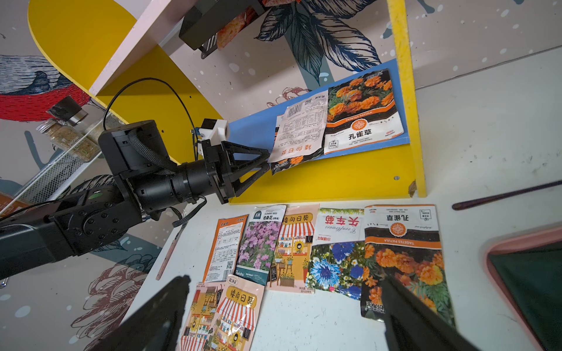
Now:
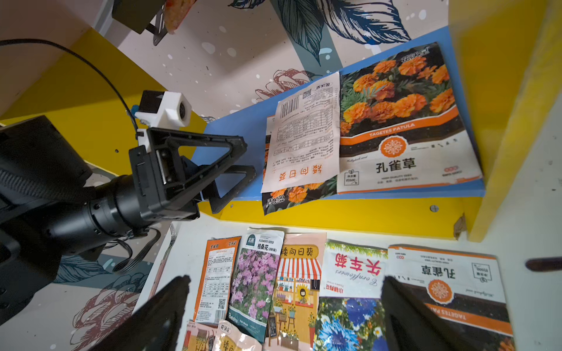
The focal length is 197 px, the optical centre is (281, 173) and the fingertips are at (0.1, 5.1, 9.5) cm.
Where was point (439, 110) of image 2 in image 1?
[386, 104]
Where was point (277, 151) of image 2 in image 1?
[282, 137]
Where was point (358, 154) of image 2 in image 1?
[338, 131]
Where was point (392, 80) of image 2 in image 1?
[360, 89]
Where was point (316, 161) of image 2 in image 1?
[308, 143]
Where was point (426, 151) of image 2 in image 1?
[377, 125]
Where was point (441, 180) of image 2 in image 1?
[384, 138]
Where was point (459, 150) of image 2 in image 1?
[394, 122]
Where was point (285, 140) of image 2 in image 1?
[288, 131]
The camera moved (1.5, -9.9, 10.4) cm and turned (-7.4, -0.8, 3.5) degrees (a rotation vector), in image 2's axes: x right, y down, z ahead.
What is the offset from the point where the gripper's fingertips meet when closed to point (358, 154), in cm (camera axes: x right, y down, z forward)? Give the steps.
Match in image 1: (338, 131)
Lens distortion: small
With the camera's turn undone = (338, 131) rotated by (7.4, 0.8, -3.5) degrees = (340, 100)
Disparity in y = 100 − 154 = -54 px
Pixels from centre = 100 − 173 = -73 px
Depth = (focal length × move down − pixels from centre × move ahead) ÷ disparity = (197 × (-9.9) − (-73) × 10.4) ÷ (-54) = (-1950.3 − (-759.2)) ÷ (-54) = -1191.1 ÷ (-54) = 22.1 cm
Right of the camera ≈ 8.5 cm
Down from the camera ≈ -1.9 cm
From the fingertips = (right, down, depth) − fingertips = (8.5, -1.9, 22.1) − (0.1, 5.1, 9.5) = (8.4, -7.0, 12.6) cm
If I closed now, would that point be between the fingertips? no
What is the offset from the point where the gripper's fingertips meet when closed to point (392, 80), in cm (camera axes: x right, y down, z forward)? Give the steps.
Match in image 1: (360, 89)
Lens distortion: small, but non-square pixels can throw off triangulation
Estimated depth ≈ 23.5 cm
Right of the camera ≈ 13.2 cm
Down from the camera ≈ -10.3 cm
From the fingertips = (right, down, depth) − fingertips = (13.2, -10.3, 23.5) − (0.1, 5.1, 9.5) = (13.1, -15.4, 14.0) cm
If I closed now, would that point be between the fingertips? no
